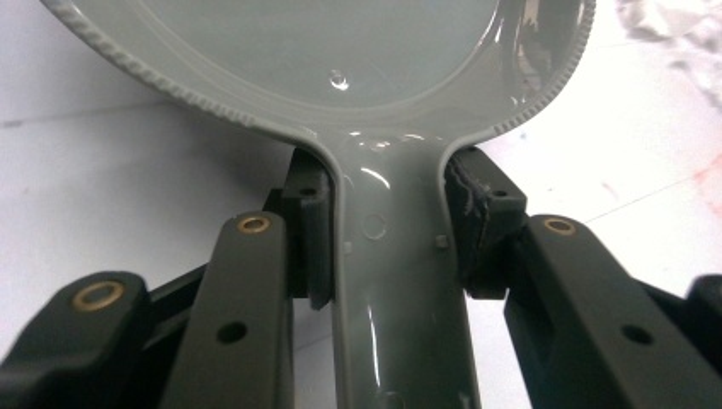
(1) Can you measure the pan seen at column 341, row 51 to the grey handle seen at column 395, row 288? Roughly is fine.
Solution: 8 cm
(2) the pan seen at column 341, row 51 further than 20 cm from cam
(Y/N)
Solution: N
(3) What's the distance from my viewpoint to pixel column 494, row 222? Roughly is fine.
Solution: 8 cm
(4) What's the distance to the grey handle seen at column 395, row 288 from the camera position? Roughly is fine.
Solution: 9 cm
